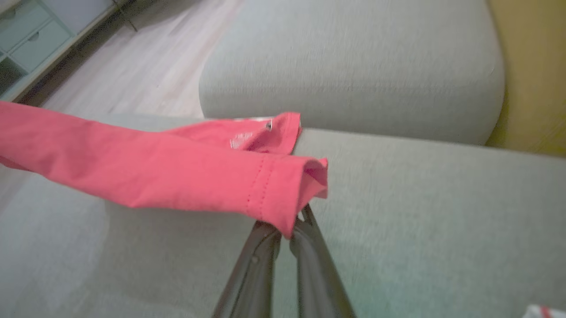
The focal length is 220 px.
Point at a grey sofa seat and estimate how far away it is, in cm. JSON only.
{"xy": [384, 66], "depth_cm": 33.0}
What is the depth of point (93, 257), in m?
0.24
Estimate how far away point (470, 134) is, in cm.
32.7
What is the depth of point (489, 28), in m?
0.33
